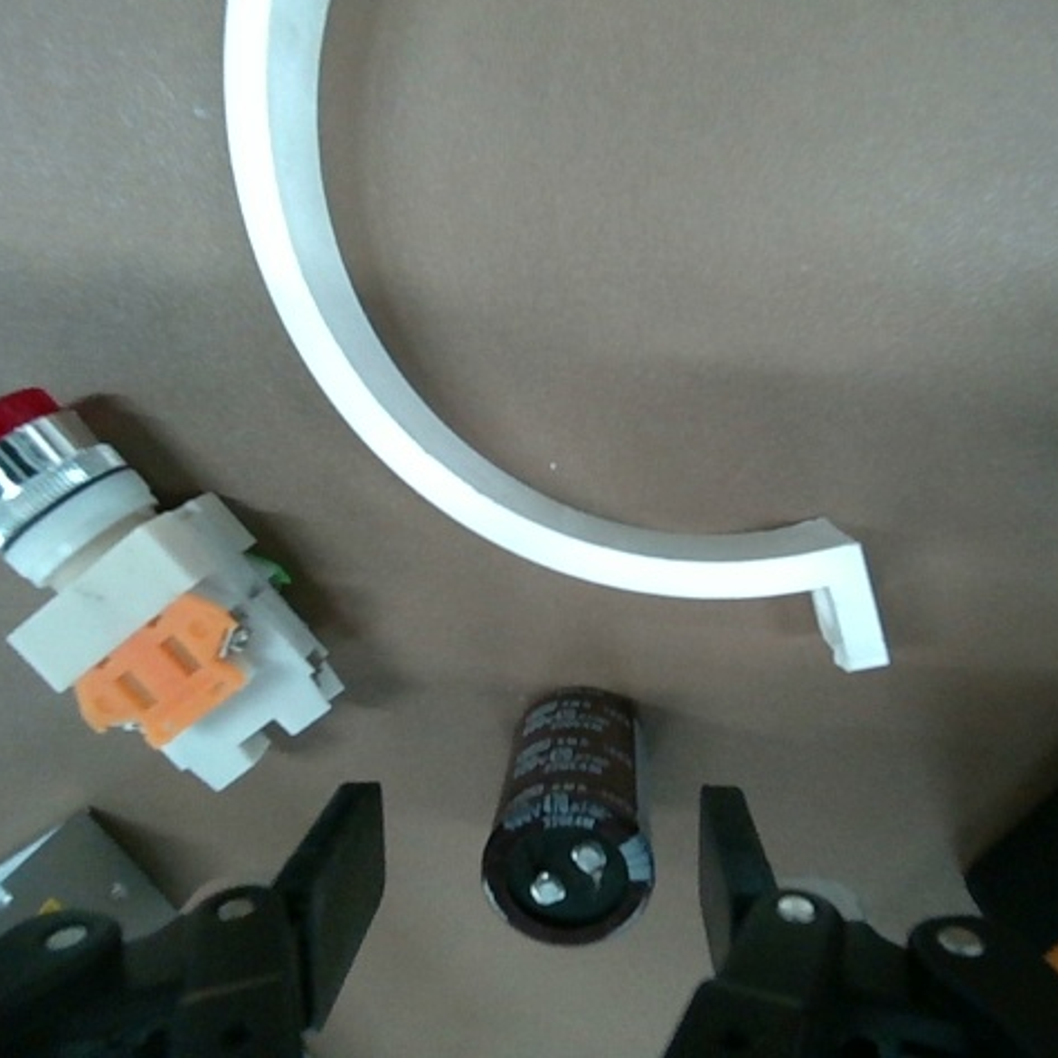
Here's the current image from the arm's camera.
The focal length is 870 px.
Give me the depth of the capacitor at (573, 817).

145 mm.

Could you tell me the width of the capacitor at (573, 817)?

25 mm.

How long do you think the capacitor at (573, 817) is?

51 mm.

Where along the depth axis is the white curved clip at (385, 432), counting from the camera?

149 mm.

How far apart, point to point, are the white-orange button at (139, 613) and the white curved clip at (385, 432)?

56 mm.

